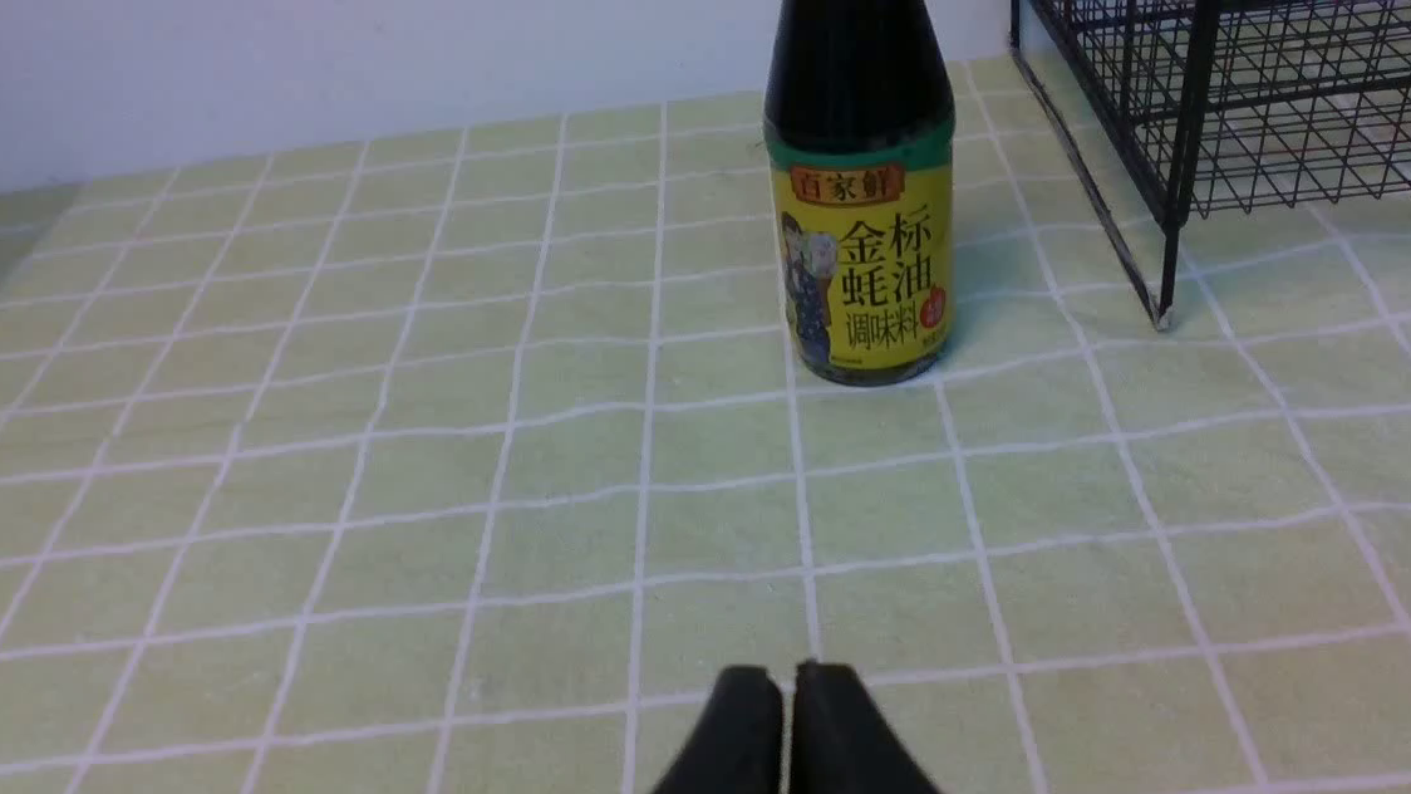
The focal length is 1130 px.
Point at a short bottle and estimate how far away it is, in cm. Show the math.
Location: (863, 214)
Opposite edges: (773, 193), (952, 193)
Size in pixels = 952 - 773 = 179 px
True size ≈ 5.3 cm
Distance = focal length · true size / size in pixels = 1130 · 5.3 / 179 = 33.5 cm
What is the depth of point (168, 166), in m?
0.56
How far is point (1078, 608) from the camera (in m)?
0.29
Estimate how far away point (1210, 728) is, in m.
0.27
